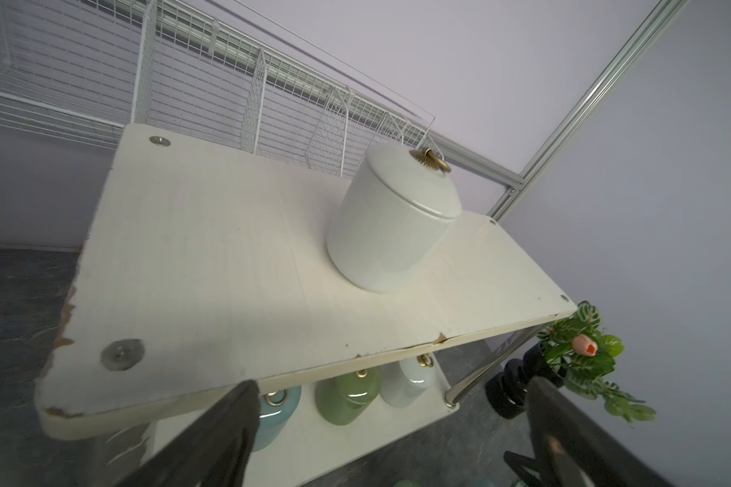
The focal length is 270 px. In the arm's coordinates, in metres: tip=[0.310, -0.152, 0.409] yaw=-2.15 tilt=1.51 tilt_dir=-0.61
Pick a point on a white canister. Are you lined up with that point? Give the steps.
White canister: pixel (401, 207)
Spot straight below the gripper: (336, 453)
Gap right in the picture ≈ -0.006 m (measured parallel to the ground, though from here the point appears right of the landing spot)
Gap up in the picture ≈ 0.087 m
Picture right, in the arm's axes = (cos(yaw), sin(yaw)) = (cos(-2.15), sin(-2.15)) = (-0.547, -0.837)
Picture up, in the arm's axes = (-sin(yaw), cos(yaw)) = (0.837, -0.547)
Move = gap right × picture right + gap up × picture up = -0.006 × (-0.547, -0.837) + 0.087 × (0.837, -0.547) = (0.076, -0.043) m
New position = tip + move = (0.310, -0.152) + (0.076, -0.043) = (0.386, -0.195) m
Distance to move = √(0.076² + (-0.043)²) = 0.087 m
Lined up (within 0.02 m)? 0.087 ≥ 0.02, so no
